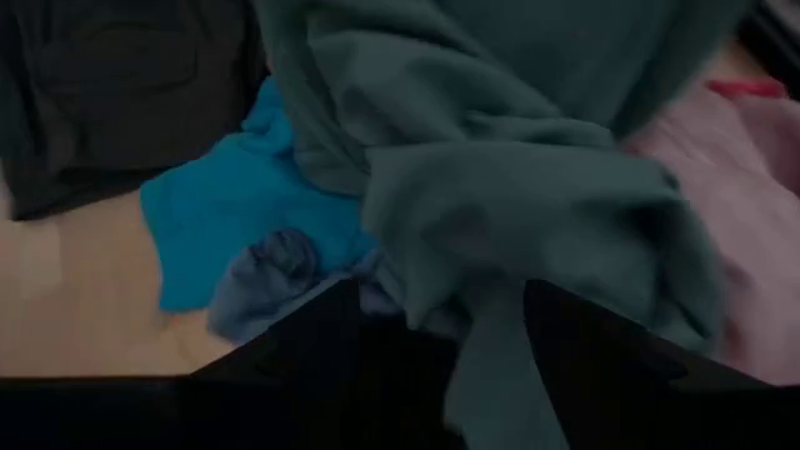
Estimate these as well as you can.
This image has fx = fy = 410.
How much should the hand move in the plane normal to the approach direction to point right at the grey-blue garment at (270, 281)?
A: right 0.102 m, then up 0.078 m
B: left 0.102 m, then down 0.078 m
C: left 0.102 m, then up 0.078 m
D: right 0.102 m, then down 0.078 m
B
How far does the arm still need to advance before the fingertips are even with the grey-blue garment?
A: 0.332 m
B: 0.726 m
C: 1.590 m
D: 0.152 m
D
